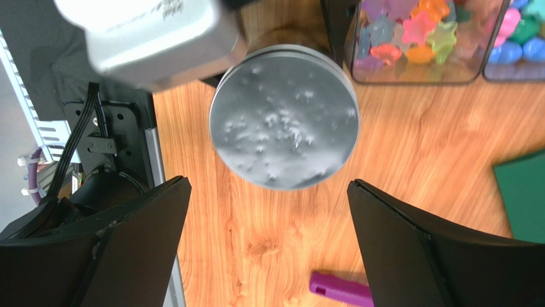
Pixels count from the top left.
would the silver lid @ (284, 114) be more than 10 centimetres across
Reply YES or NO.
NO
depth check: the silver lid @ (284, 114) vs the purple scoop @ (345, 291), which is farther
purple scoop
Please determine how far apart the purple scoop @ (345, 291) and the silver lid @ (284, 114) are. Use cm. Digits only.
28.6
